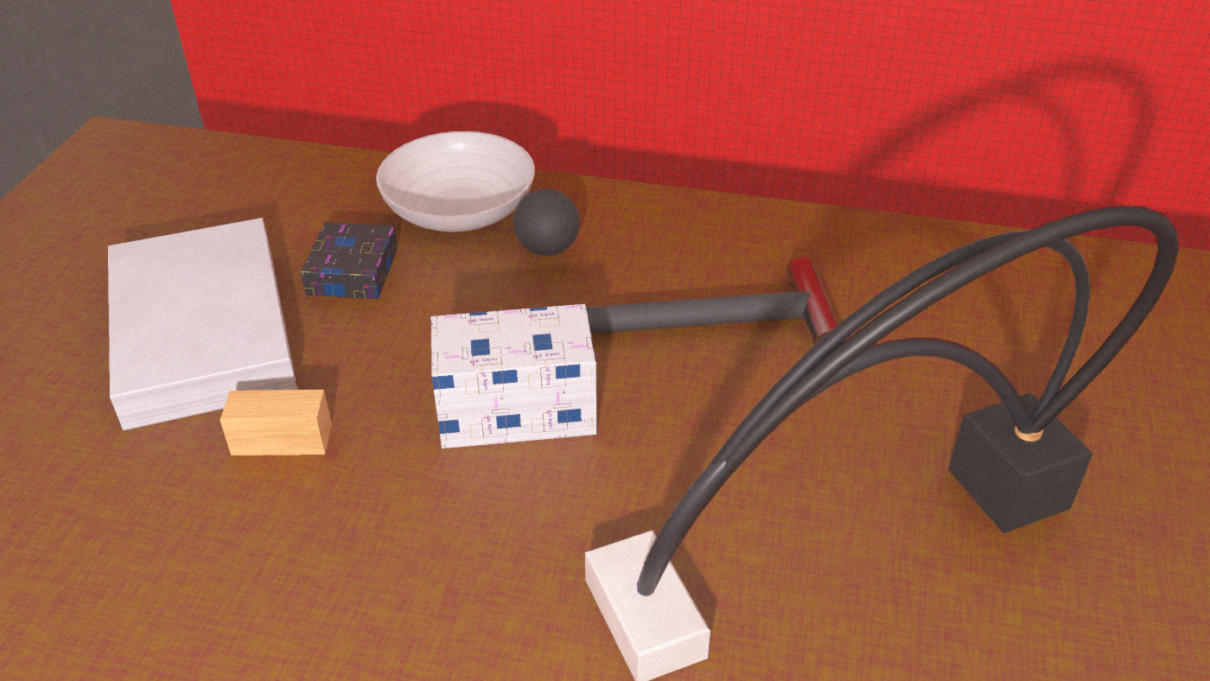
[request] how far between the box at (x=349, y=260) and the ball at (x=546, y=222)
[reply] 19.3 centimeters
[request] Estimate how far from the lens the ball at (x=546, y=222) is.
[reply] 110.2 centimeters
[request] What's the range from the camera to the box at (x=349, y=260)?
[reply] 109.5 centimeters
